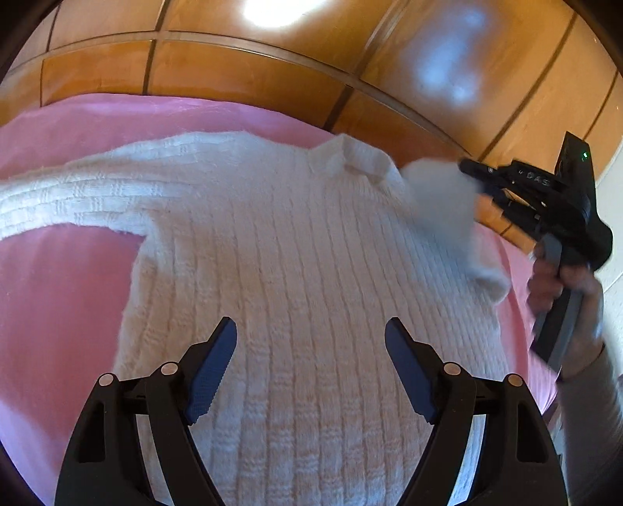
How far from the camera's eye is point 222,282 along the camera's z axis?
163 millimetres

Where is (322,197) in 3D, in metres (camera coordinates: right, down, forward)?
(0.012, -0.069, 0.255)

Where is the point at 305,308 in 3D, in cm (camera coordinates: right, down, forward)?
(-0.4, 3.6, 17.7)

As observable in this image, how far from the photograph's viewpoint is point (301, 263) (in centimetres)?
20.0

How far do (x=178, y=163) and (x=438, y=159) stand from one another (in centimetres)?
53.8

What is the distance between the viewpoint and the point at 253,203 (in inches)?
8.30

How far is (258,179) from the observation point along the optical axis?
0.765ft

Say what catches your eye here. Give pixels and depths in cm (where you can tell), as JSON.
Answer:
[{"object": "white ribbed knit sweater", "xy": [292, 241], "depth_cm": 20.6}, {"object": "pink blanket", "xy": [58, 311]}]

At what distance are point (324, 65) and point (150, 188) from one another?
0.364 meters

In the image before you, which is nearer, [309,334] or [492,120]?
[309,334]

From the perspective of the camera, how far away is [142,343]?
11.3cm

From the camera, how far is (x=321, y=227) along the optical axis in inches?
8.86

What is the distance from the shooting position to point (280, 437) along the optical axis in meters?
0.113

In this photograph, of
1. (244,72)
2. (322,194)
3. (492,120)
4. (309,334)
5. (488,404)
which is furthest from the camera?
(492,120)

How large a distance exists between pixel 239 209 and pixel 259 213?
1.8cm

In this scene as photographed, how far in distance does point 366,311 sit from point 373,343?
29 mm

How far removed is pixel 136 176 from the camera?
0.560ft

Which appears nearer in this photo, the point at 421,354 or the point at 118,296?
the point at 421,354
